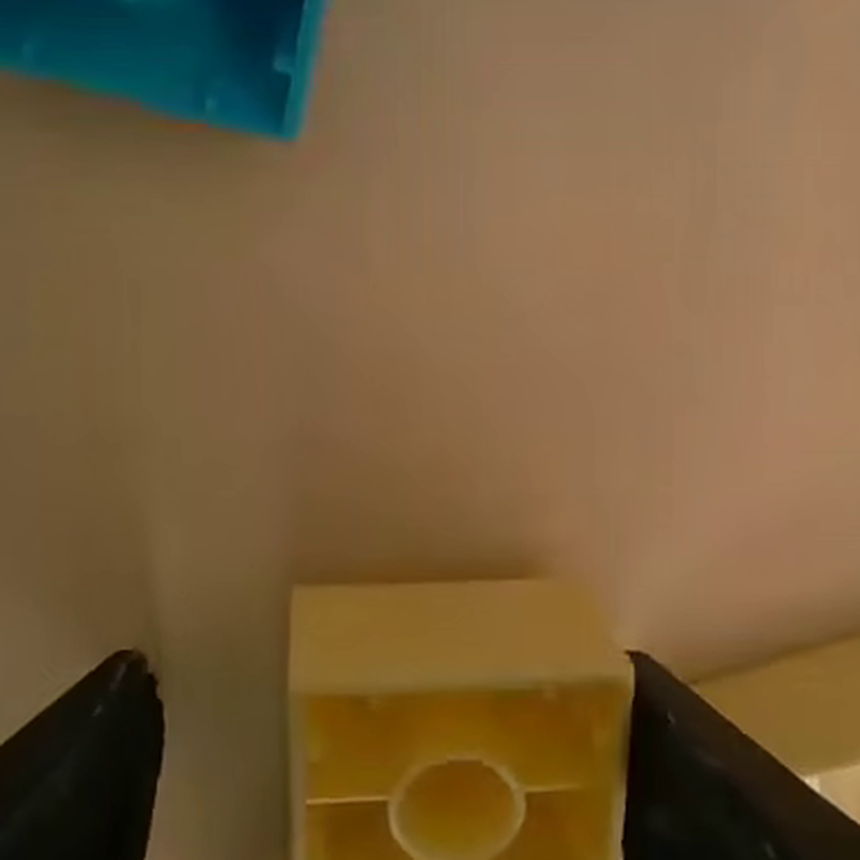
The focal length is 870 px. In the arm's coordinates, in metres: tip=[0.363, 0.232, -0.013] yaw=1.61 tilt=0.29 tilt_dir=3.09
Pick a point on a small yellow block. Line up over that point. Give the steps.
Small yellow block: at (452, 637)
Where the gripper would land: (377, 701)
Offset right in the image ≈ 0.008 m
Offset up in the image ≈ 0.009 m
Image right, in the arm's axes = (cos(yaw), sin(yaw)) = (cos(1.61), sin(1.61)) = (-0.039, 0.999)
Image up, in the arm's axes = (-sin(yaw), cos(yaw)) = (-0.999, -0.039)
Move = offset right * image right + offset up * image up = 0.008 * (-0.039, 0.999) + 0.009 * (-0.999, -0.039) = (-0.009, 0.008) m
New position = tip + move = (0.363, 0.232) + (-0.009, 0.008) = (0.354, 0.240) m
Length of the move = sqrt((-0.009)^2 + 0.008^2) = 0.012 m
Already lined up (within 0.02 m)? 0.012 < 0.02, so yes
